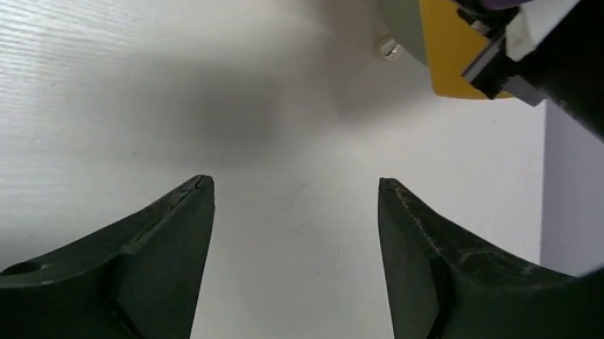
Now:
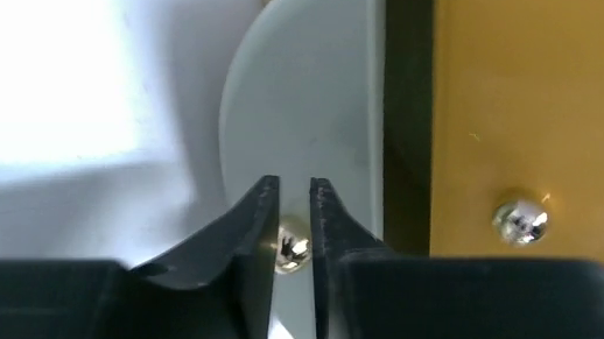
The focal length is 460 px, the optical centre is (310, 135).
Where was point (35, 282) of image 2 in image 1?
on the gripper
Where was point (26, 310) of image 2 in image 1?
on the gripper
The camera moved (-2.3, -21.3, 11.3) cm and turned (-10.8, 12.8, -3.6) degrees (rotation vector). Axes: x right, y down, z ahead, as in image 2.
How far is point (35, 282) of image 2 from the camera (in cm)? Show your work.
Same point in image 1: it moves with the camera, so can't triangulate
Depth by eye ≈ 4.3 cm
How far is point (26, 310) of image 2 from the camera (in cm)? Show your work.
Same point in image 1: it moves with the camera, so can't triangulate
Depth by eye ≈ 4.2 cm
